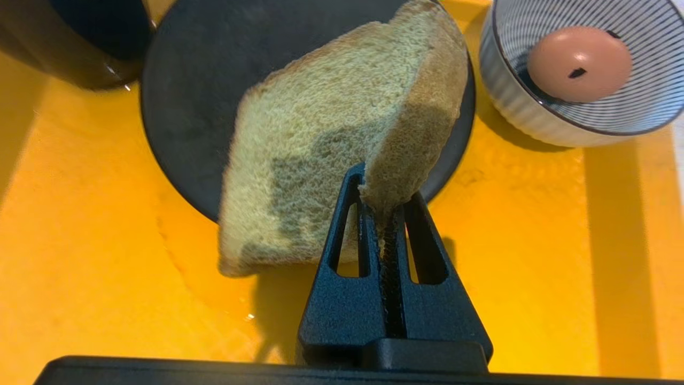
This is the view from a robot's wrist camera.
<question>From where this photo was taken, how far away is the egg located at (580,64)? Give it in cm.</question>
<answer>20 centimetres</answer>
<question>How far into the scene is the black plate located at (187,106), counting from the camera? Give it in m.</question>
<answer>0.20 metres</answer>
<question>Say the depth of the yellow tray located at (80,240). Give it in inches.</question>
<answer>7 inches</answer>
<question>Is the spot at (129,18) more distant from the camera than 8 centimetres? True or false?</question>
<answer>true</answer>
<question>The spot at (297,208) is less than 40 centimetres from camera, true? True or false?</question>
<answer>true</answer>
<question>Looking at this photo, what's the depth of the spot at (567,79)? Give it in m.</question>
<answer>0.20 metres</answer>
